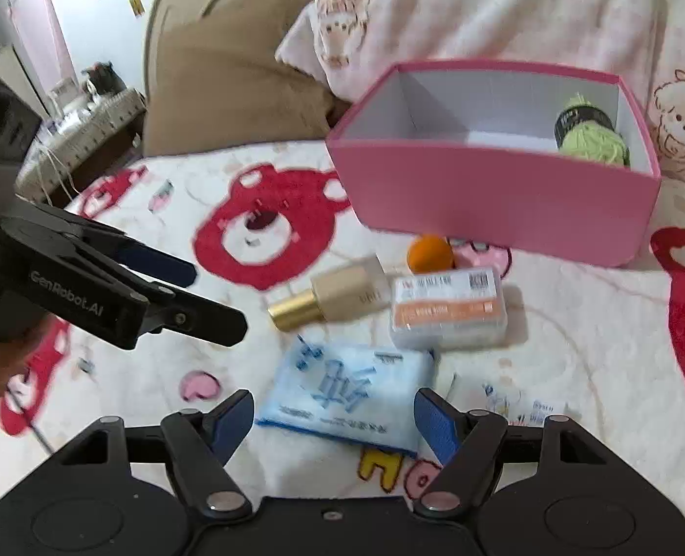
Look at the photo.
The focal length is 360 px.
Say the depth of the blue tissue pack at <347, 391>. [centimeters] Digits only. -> 25.7
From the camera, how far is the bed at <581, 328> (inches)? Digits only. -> 9.3
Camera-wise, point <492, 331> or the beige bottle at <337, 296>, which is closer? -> point <492, 331>
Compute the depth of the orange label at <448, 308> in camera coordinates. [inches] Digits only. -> 10.1
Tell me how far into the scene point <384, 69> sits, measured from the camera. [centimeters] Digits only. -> 43.2
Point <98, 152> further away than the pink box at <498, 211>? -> Yes.
